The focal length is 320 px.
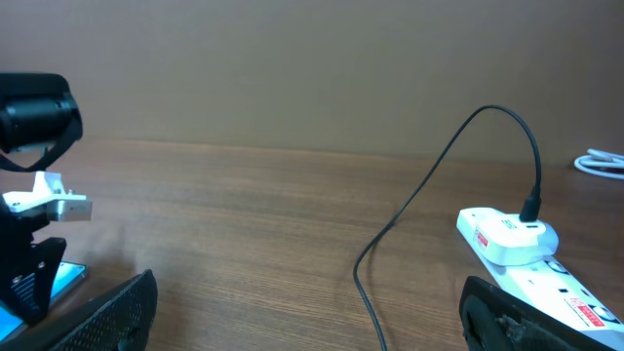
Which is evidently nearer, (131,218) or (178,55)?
(131,218)

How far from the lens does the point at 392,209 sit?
44.0cm

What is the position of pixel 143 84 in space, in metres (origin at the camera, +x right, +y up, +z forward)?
(-0.350, 0.191, 0.665)

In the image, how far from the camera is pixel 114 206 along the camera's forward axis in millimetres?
475

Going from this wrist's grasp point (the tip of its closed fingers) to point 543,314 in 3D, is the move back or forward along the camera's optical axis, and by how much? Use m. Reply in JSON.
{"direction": "back", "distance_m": 0.026}

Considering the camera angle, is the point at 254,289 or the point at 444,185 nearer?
the point at 254,289

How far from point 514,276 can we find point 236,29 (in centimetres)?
55.5

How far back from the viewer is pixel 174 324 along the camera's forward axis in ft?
0.943

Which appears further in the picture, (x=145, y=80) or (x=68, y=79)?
(x=68, y=79)

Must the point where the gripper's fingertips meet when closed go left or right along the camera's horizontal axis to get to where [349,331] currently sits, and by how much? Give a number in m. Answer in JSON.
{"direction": "right", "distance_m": 0.036}

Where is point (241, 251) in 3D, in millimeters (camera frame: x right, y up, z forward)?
(-80, -91, 374)

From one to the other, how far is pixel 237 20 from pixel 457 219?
487 mm

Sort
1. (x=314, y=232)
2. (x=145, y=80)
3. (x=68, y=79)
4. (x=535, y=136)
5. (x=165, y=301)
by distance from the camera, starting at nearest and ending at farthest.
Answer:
(x=165, y=301) < (x=314, y=232) < (x=535, y=136) < (x=145, y=80) < (x=68, y=79)

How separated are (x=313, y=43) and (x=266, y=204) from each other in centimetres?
29.3

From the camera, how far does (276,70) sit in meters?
0.587

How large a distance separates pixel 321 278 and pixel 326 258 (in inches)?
1.16

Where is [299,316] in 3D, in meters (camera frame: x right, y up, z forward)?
(-0.009, -0.131, 0.290)

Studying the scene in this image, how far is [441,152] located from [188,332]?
19.72 inches

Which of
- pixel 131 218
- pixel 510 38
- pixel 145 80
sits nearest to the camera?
pixel 131 218

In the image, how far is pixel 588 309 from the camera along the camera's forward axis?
0.841ft

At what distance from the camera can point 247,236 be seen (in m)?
0.399

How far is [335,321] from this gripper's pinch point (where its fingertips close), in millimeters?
214

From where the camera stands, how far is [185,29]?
59.0 cm

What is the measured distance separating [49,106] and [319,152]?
429 mm

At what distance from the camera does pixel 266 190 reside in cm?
49.8

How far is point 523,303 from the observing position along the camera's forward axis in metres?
0.074

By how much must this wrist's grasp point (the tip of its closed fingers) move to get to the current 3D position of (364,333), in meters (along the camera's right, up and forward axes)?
(0.048, -0.103, 0.177)
